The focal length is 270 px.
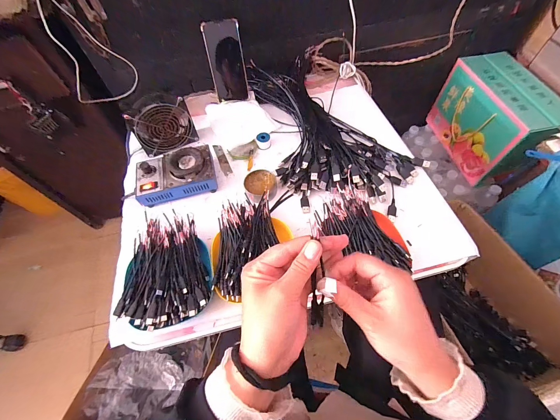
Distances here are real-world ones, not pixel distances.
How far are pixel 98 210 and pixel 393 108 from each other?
1123 millimetres

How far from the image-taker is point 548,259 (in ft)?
1.937

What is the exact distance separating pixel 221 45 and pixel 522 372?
0.968 meters

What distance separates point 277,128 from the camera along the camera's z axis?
2.041 ft

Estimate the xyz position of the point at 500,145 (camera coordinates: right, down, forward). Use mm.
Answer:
(593, -174, 719)

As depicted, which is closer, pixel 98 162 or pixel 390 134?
pixel 390 134

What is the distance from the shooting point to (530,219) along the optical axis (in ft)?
2.002

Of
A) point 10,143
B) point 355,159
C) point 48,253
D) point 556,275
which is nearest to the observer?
point 355,159

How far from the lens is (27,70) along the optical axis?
0.576 meters

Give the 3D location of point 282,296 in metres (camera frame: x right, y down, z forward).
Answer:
(0.002, 0.074, 0.230)

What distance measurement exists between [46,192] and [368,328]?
1.176 meters

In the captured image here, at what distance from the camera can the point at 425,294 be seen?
645 mm

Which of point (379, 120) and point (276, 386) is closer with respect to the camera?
point (276, 386)

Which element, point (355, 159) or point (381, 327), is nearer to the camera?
point (381, 327)

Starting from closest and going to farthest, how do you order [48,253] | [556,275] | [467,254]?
[467,254] < [556,275] < [48,253]

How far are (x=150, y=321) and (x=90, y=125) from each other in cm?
59.9

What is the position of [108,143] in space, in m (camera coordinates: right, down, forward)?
(-0.485, -0.187, 0.756)

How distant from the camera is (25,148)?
77.4 centimetres

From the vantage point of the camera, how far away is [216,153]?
596 mm

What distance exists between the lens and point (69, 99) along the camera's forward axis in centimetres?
64.6

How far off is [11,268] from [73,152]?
62.3 centimetres

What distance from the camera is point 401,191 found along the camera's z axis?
0.514m

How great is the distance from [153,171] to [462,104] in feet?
2.923
